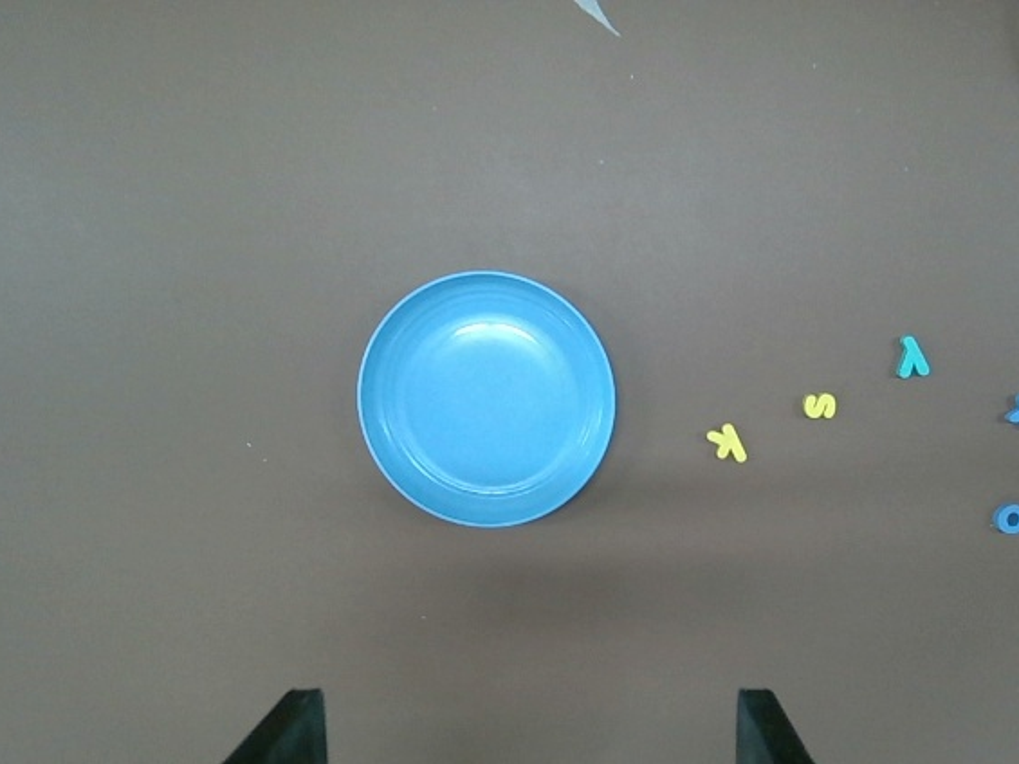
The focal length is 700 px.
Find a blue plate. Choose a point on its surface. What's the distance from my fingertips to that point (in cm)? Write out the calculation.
Where the fingertips would meet: pixel (533, 704), depth ≈ 16.4 cm
Blue plate: pixel (486, 373), depth ≈ 54.9 cm
Ahead = object depth − fingertip depth = 54.9 − 16.4 = 38.5 cm
Right of the fingertips ≈ -6.1 cm
Down from the fingertips ≈ -11.4 cm
Straight-line distance = √(ahead² + right² + down²) = √(38.5² + (-6.1)² + (-11.4)²) = 40.6 cm
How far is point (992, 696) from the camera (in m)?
0.59
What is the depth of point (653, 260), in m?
0.54
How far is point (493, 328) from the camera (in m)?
0.54
